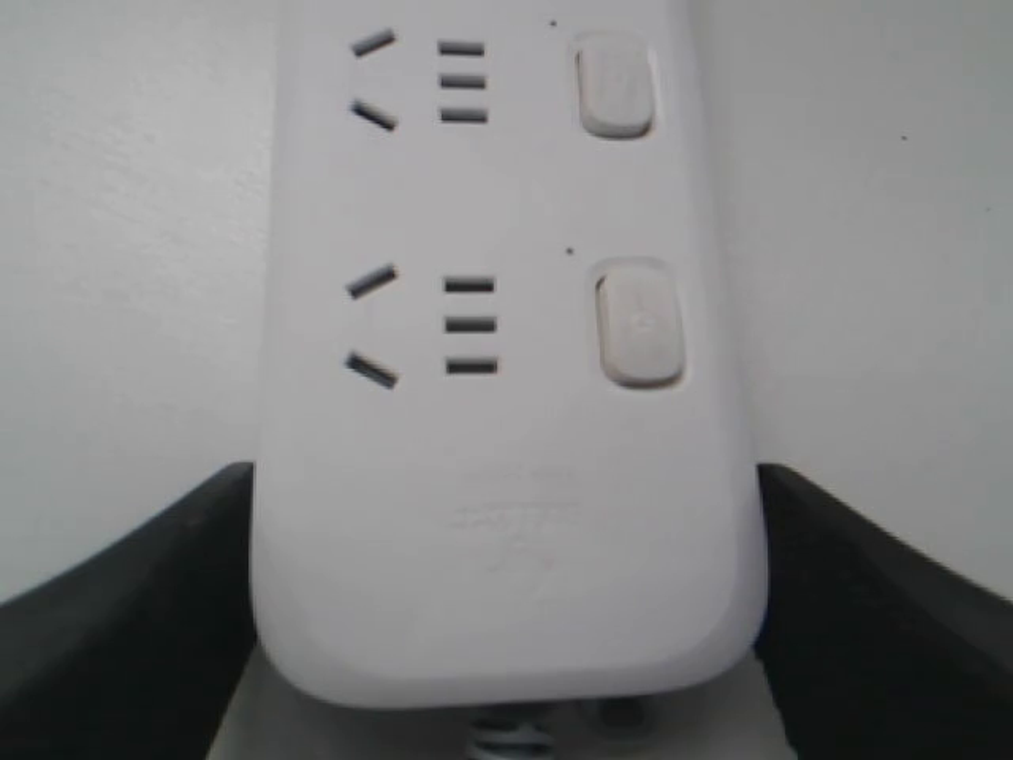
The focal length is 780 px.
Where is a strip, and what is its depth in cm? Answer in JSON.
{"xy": [507, 475], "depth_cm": 10.3}
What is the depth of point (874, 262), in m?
0.157
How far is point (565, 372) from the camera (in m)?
0.109
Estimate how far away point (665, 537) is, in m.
0.103
